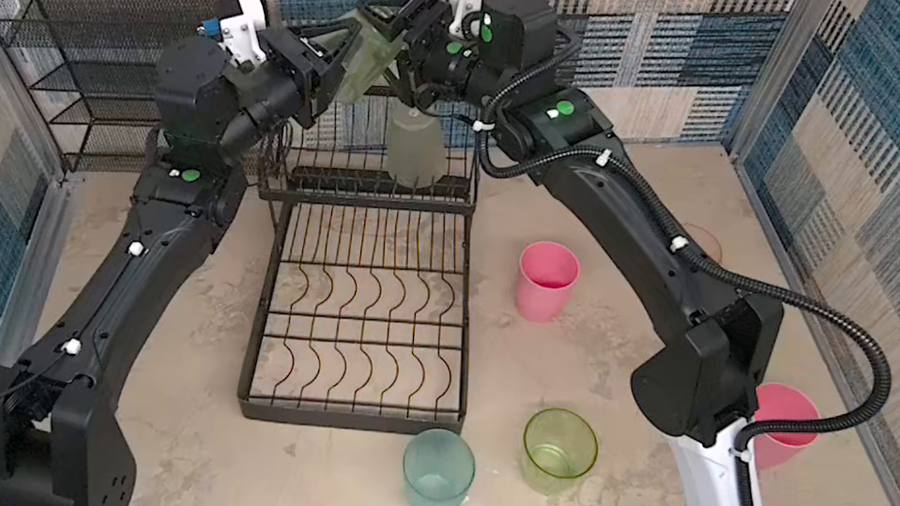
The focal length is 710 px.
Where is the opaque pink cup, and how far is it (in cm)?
(545, 285), 93.4 cm
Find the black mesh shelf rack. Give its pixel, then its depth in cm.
(78, 42), 108.5 cm
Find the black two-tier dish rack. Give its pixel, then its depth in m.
(361, 306), 1.015 m
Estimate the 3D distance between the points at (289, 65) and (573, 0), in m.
0.584
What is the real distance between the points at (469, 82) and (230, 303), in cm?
53.4
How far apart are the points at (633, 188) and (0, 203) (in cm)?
93.5
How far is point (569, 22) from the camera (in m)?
1.091
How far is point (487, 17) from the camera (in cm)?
63.0
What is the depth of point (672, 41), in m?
1.119
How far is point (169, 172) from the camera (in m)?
0.624
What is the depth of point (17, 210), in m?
1.150
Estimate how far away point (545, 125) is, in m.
0.625
